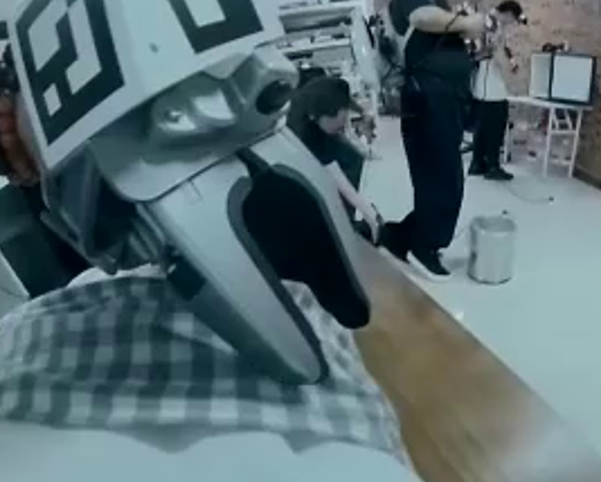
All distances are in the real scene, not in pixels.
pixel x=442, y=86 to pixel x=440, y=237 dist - 0.7 m.
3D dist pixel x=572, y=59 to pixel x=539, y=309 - 2.5 m.
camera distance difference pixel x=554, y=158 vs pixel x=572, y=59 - 0.5 m.
